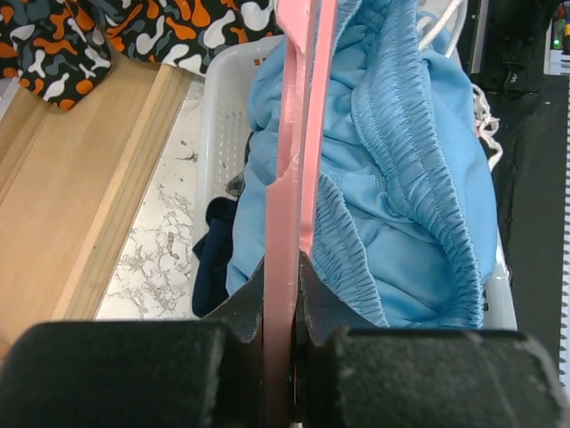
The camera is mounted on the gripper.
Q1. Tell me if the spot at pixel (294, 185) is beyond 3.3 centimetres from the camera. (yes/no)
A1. yes

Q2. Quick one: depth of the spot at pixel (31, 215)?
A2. Its depth is about 49 centimetres.

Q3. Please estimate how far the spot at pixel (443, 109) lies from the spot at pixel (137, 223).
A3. approx 39 centimetres

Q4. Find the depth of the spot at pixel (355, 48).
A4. 28 centimetres from the camera.

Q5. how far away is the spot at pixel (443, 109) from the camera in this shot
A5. That's 25 centimetres.

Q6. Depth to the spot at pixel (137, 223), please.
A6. It's 46 centimetres away.

